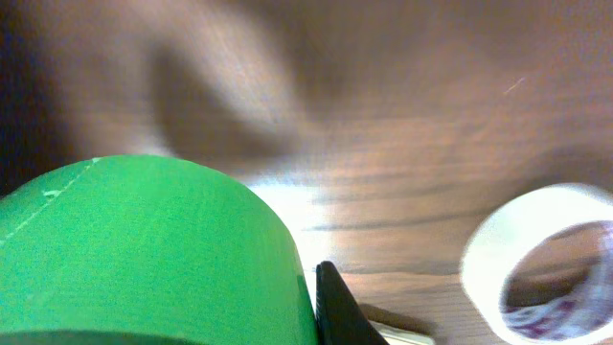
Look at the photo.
Seen from the camera, of the spot at [20, 160] and the spot at [405, 280] the further one is the spot at [405, 280].
The depth gap between the spot at [392, 116] and the farther spot at [530, 268] is 38 millimetres.
From the lens, the spot at [349, 239] is about 169 millimetres away.
In the comparison between the spot at [107, 70] and the spot at [590, 192], the closer to the camera is the spot at [107, 70].
